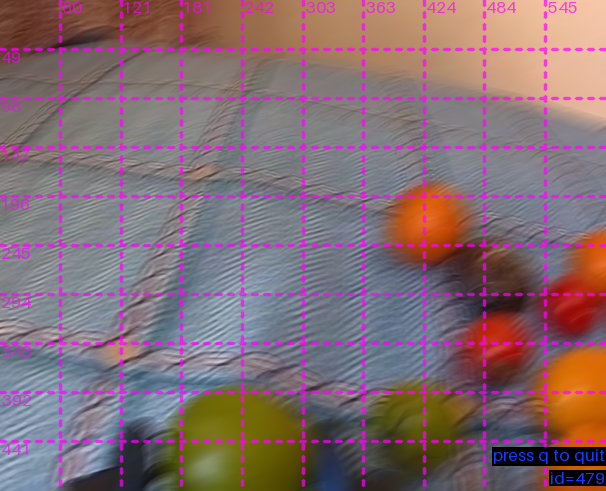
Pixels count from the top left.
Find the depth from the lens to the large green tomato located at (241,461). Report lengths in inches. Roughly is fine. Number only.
4
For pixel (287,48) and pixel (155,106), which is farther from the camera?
pixel (287,48)
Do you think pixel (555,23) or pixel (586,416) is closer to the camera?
pixel (586,416)
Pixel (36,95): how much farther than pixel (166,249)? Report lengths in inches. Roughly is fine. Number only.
5
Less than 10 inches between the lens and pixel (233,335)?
Yes
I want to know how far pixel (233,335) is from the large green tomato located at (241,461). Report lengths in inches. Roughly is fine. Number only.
4
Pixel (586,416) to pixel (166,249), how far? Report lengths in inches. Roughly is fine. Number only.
7
